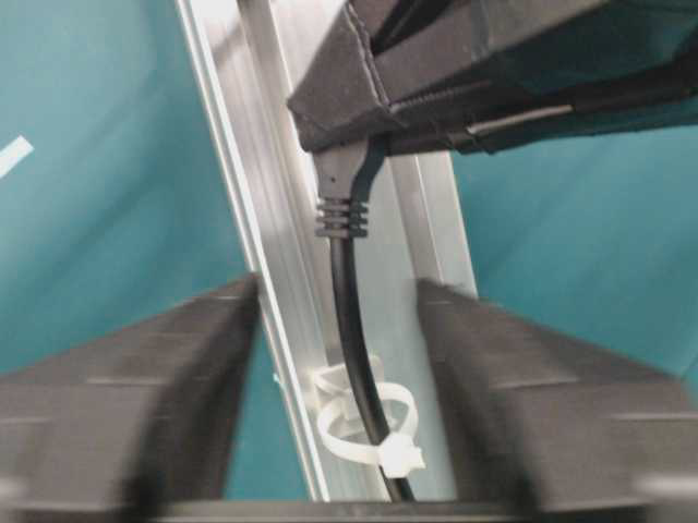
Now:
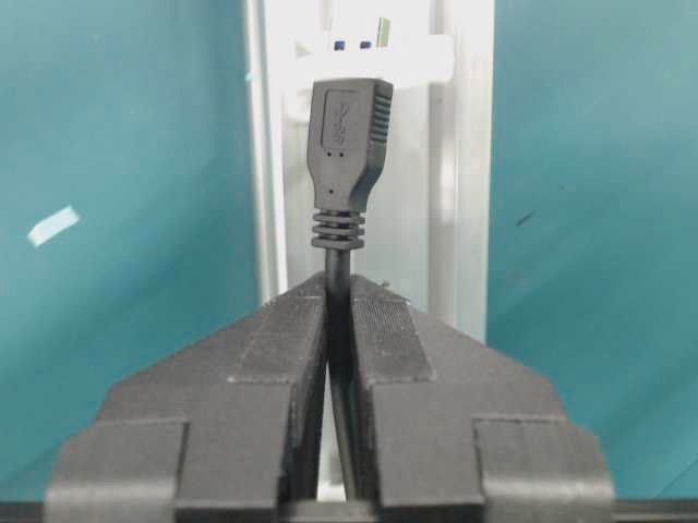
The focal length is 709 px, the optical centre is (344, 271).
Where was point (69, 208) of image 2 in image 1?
[23, 136]
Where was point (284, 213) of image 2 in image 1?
[221, 87]
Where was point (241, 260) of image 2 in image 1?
[203, 166]
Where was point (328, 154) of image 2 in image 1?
moved
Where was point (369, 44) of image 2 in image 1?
out of view
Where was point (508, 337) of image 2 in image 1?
[496, 212]
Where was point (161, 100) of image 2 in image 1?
[93, 16]
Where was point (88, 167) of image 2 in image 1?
[34, 92]
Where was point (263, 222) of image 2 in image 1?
[214, 119]
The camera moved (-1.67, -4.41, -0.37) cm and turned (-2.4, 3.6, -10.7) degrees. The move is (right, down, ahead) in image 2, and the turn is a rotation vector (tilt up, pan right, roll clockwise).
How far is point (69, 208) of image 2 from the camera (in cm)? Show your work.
Match in image 1: (23, 136)
Lens distortion: small
Without the rotation = (23, 136) rotated by (2.4, -3.6, 10.7) degrees = (-1, 36)
Parallax in y = 36 - 208 = -172 px
Pixels from centre = 36 - 271 = -235 px
Depth = (focal length * move down - pixels from centre * move ahead) / parallax = (709 * (-4.41) - (-235) * (-0.37)) / (-172) = (-3126.69 - 86.95) / (-172) = -3213.64 / (-172) = 18.7 cm
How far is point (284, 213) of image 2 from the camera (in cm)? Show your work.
Match in image 1: (221, 87)
Lens distortion: small
Without the rotation = (221, 87) rotated by (2.4, -3.6, 10.7) degrees = (213, 28)
Parallax in y = 28 - 213 = -185 px
Pixels from centre = 28 - 271 = -243 px
Depth = (focal length * move down - pixels from centre * move ahead) / parallax = (709 * (-4.41) - (-243) * (-0.37)) / (-185) = (-3126.69 - 89.91) / (-185) = -3216.6 / (-185) = 17.4 cm
